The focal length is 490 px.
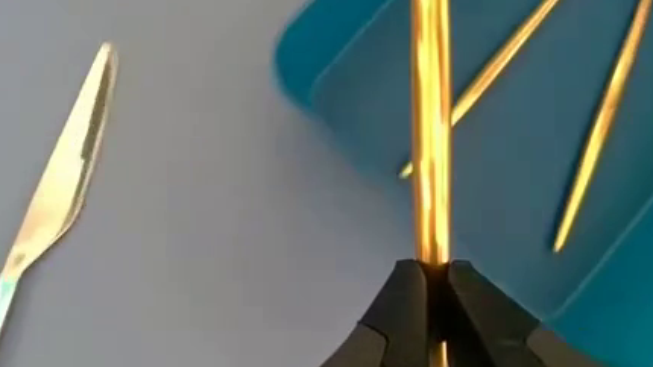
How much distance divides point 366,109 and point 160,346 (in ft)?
0.490

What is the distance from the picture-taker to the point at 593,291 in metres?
0.230

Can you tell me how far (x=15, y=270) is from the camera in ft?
0.774

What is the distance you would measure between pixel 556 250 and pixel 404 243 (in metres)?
0.079

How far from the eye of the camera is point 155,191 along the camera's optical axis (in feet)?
0.787

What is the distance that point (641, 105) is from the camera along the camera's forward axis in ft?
0.804

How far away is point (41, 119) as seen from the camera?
9.49 inches

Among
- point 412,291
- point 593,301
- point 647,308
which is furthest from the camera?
point 593,301

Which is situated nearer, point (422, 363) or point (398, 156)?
point (422, 363)

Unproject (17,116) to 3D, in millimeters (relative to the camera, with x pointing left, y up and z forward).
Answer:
(140, 30, 241)

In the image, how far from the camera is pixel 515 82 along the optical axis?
0.800 ft

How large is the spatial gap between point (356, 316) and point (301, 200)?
0.206ft

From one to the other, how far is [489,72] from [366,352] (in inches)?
8.26

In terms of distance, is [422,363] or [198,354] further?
[198,354]

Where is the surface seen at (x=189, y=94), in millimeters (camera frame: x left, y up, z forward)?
(64, 42, 243)

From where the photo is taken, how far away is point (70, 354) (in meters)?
0.234

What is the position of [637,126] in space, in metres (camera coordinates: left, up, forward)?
(-0.164, 0.031, 0.245)

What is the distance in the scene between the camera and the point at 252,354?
237mm

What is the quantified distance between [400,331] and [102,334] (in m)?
0.206

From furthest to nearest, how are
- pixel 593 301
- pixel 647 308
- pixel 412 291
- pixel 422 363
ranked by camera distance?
pixel 593 301, pixel 647 308, pixel 412 291, pixel 422 363

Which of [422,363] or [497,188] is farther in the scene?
[497,188]

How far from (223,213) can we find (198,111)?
0.163 ft

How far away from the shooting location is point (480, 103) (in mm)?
243
